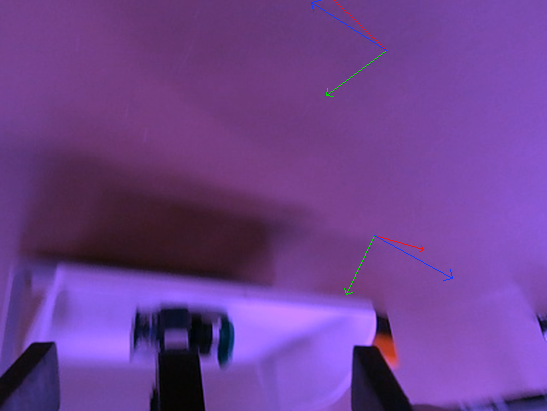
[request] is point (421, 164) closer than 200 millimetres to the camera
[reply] No.
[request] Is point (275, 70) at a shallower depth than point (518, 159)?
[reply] Yes.
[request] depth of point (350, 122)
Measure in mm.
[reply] Approx. 342 millimetres.
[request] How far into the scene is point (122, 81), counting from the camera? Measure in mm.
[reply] Approx. 289 millimetres.
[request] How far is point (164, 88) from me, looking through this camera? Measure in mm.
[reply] Approx. 297 millimetres.
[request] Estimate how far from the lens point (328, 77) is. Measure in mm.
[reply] Approx. 304 millimetres.
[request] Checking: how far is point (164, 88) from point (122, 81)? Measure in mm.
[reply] Approx. 25 millimetres.
